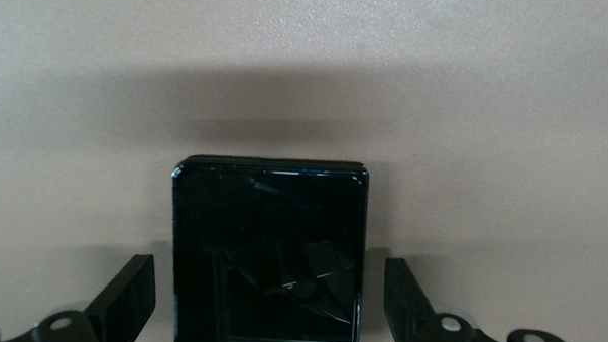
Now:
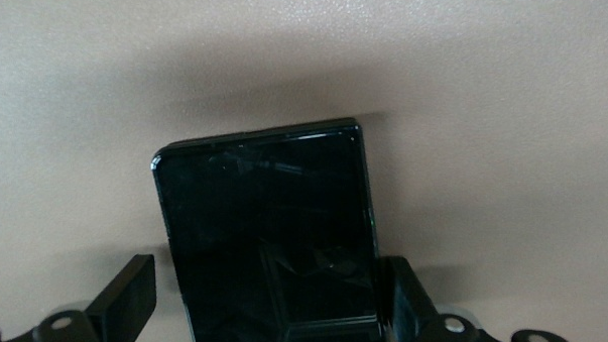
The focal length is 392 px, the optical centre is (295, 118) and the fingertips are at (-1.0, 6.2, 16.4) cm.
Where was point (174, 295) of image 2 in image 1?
[164, 298]
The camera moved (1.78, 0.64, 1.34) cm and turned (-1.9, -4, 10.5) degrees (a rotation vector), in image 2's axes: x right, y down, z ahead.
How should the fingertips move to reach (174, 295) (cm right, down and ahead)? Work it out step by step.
In image 1: (164, 298)
Lens distortion: small
Corrected for the turn = (164, 298) rotated by (1.9, 4, -10.5) degrees = (228, 297)
Shift in x = 228 - 174 = 54 px
Pixels from centre = 228 - 295 = -67 px
Depth = (focal length * move right - pixels from centre * move ahead) / shift = (392 * 1.78 - (-67) * 1.34) / 54 = (697.76 - (-89.78)) / 54 = 787.54 / 54 = 14.6 cm
Right of the camera = (x - centre x) * depth / focal length = (174 - 295) * 14.6 / 392 = -4.5 cm
Down from the camera = (y - centre y) * depth / focal length = (295 - 118) * 14.6 / 392 = 6.6 cm
From the fingertips = (right, down, depth) - fingertips = (-4.5, 6.6, 14.6) - (-1.0, 6.2, 16.4) = (-3.5, 0.4, -1.8) cm
Would the fingertips close on that exact spot? maybe
